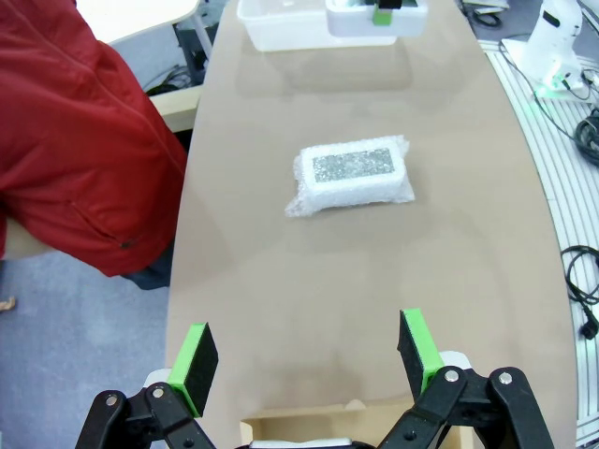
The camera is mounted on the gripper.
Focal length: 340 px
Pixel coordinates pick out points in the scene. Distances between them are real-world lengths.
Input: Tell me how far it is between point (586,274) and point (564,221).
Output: 0.125 metres
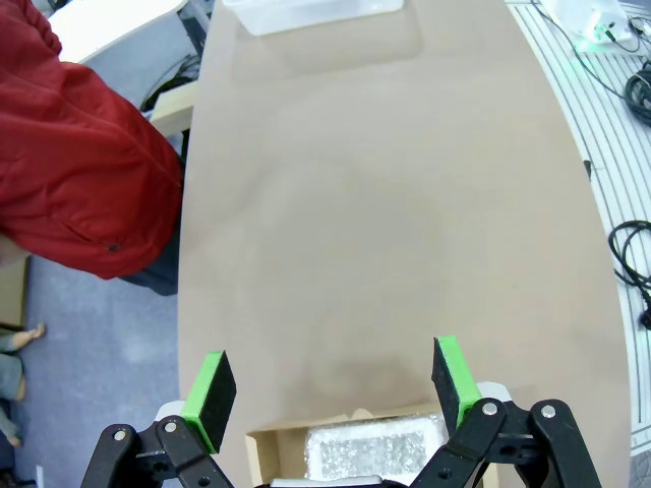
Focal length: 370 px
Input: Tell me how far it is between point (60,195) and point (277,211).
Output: 0.332 metres
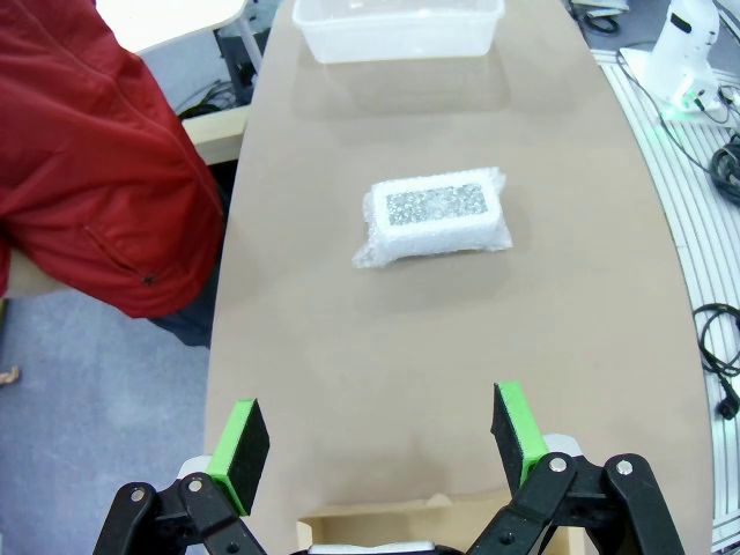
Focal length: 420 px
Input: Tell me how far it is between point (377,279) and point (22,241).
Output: 0.485 metres
